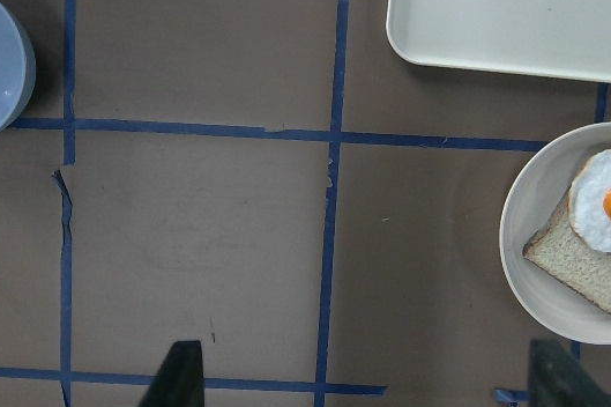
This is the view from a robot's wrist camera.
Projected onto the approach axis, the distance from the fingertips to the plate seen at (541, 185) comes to 33.0cm.
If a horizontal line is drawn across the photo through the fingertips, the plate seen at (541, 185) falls above it.
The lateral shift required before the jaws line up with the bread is 24.6cm to the right.
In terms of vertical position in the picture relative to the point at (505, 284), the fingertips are further down.
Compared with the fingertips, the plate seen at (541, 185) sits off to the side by 18.6cm to the right.
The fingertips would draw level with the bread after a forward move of 31.5cm.
